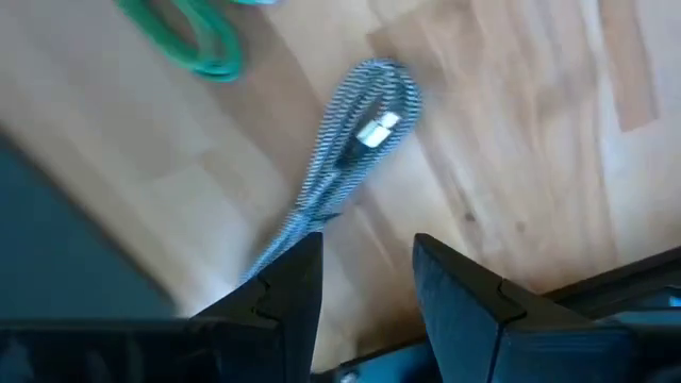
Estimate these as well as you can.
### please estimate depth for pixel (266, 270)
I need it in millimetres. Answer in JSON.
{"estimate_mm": 79}

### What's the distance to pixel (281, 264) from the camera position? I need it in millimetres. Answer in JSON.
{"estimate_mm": 82}

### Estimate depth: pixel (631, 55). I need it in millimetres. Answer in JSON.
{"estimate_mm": 150}

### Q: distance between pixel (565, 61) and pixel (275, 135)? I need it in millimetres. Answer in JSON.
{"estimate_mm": 137}

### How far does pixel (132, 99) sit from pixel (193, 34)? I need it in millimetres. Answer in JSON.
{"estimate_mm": 46}

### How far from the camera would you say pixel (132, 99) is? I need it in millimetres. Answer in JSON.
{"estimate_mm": 164}

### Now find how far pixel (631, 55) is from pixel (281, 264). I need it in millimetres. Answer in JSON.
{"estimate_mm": 175}

